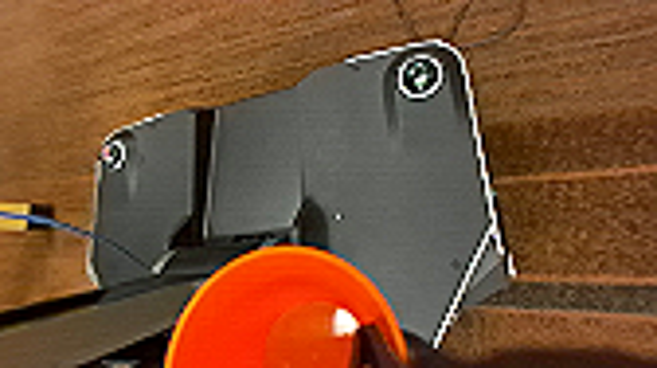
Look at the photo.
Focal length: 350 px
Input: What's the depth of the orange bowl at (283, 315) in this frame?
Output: About 7 inches
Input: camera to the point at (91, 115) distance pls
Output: About 36 inches
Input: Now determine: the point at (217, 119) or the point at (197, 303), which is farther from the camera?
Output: The point at (217, 119)
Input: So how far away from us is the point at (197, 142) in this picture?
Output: About 23 inches
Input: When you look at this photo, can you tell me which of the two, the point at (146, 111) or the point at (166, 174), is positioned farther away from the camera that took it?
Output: The point at (146, 111)
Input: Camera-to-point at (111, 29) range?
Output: About 36 inches
